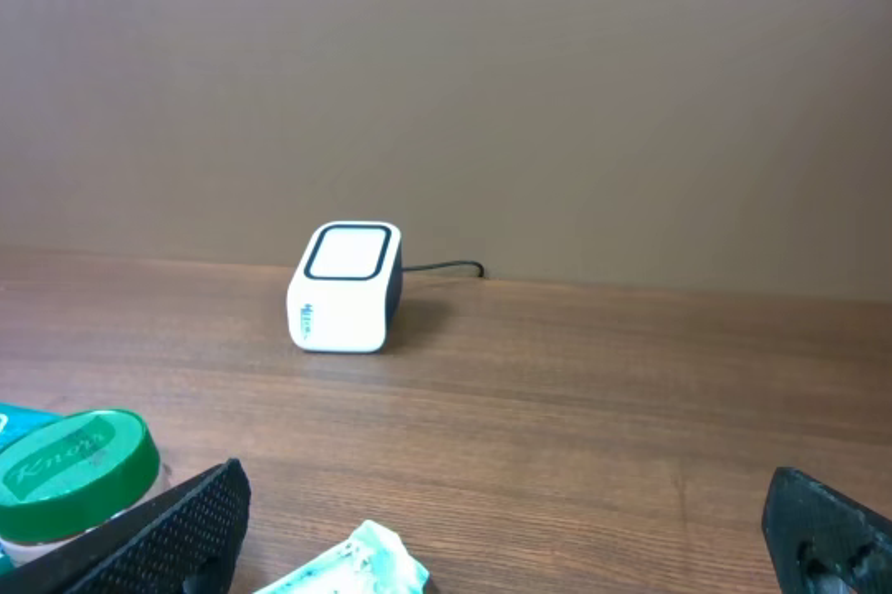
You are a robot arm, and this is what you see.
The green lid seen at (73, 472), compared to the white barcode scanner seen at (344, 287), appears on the left side in the image.
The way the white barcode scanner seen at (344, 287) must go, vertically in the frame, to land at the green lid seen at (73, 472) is down.
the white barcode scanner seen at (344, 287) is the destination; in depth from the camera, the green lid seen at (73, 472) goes farther
